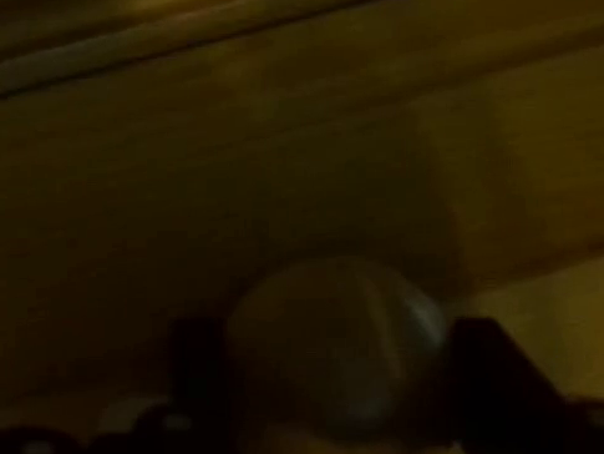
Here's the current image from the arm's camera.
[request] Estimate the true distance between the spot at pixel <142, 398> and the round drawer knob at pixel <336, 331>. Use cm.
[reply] The segment joining the spot at pixel <142, 398> and the round drawer knob at pixel <336, 331> has a length of 4.1 centimetres.
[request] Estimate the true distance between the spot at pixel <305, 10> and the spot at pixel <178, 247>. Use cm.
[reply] The segment joining the spot at pixel <305, 10> and the spot at pixel <178, 247> has a length of 5.9 centimetres.
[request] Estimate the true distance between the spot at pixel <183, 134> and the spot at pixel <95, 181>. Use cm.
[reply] The segment joining the spot at pixel <183, 134> and the spot at pixel <95, 181> has a length of 2.1 centimetres.
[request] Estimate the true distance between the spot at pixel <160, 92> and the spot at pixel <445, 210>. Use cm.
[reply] The segment joining the spot at pixel <160, 92> and the spot at pixel <445, 210> has a length of 6.4 centimetres.
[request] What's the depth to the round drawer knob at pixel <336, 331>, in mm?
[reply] In camera coordinates, the round drawer knob at pixel <336, 331> has a depth of 161 millimetres.
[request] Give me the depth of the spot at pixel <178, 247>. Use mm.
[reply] From where the picture was taken, the spot at pixel <178, 247> is about 183 millimetres away.
